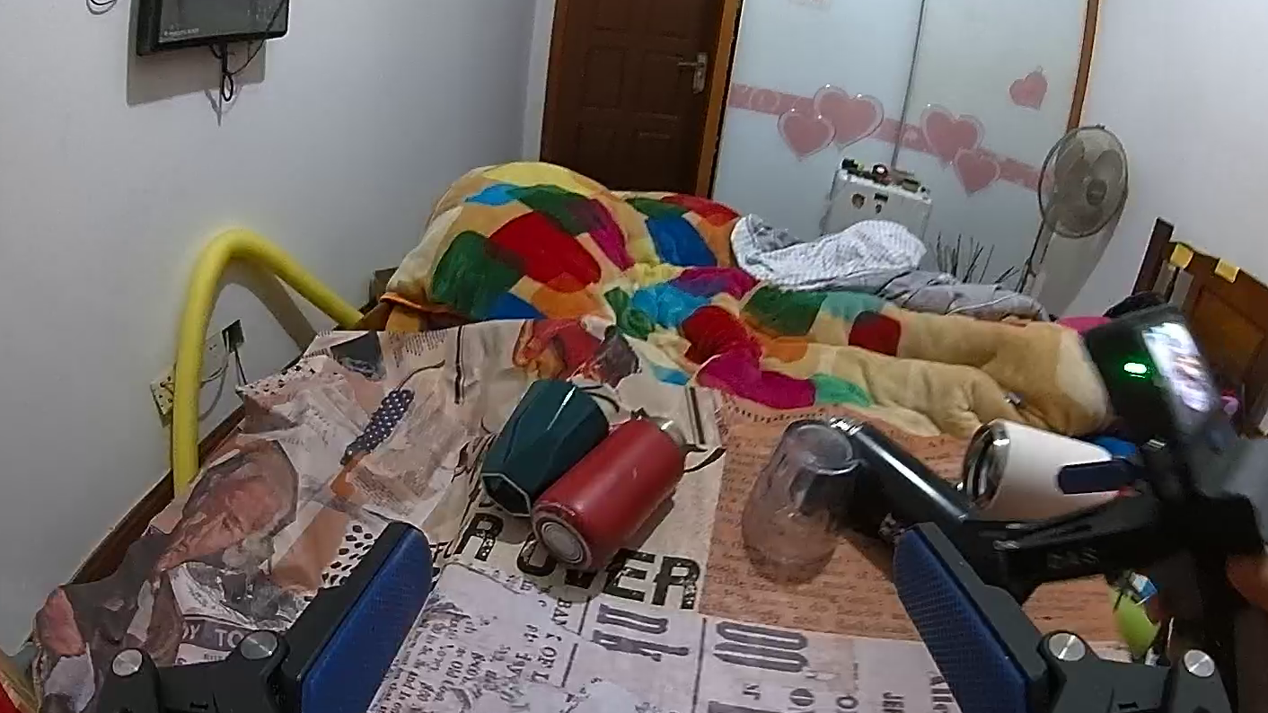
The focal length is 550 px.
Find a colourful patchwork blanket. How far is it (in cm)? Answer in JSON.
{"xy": [661, 278], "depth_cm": 97.7}
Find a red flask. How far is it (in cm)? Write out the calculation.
Position in the image: (603, 502)
Opposite edges: (582, 459), (645, 526)
Apparent size = √((645 - 582)² + (526 - 459)²) = 92 px
Physical size ≈ 6.0 cm
Depth = focal length × physical size / apparent size = 550 × 6.0 / 92 = 35.9 cm
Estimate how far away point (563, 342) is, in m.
0.64
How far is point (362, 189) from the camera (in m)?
1.49
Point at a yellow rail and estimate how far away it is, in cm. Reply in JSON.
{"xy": [194, 333], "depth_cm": 85.2}
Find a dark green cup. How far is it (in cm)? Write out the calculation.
Position in the image: (541, 446)
Opposite edges: (485, 493), (589, 390)
Apparent size = √((589 - 485)² + (493 - 390)²) = 146 px
Physical size ≈ 10.5 cm
Depth = focal length × physical size / apparent size = 550 × 10.5 / 146 = 39.6 cm
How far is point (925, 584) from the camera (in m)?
0.10
